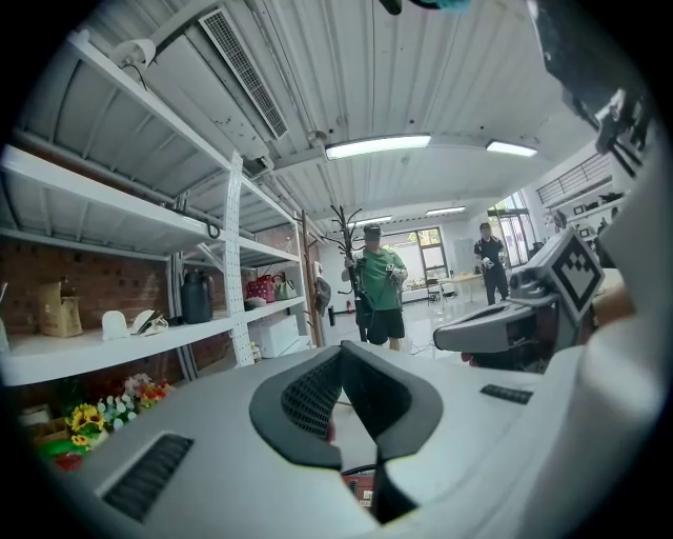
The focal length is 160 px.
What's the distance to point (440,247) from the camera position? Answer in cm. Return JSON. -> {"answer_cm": 487.5}
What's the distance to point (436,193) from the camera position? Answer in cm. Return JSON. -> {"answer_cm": 340.1}
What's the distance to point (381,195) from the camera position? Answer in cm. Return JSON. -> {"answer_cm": 333.6}
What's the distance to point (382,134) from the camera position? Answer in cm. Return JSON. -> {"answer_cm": 163.2}
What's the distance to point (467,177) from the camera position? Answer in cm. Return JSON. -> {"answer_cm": 267.7}
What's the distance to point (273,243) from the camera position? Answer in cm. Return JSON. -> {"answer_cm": 241.5}
